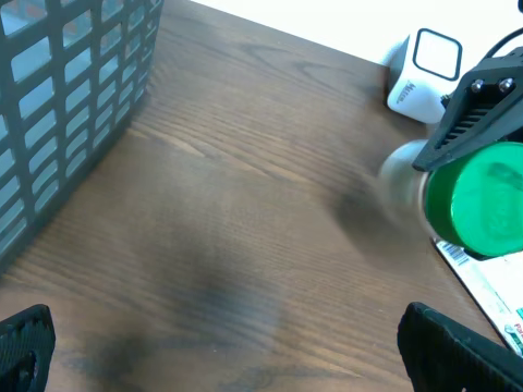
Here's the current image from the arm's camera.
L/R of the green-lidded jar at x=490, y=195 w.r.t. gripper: right
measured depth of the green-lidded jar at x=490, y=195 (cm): 20
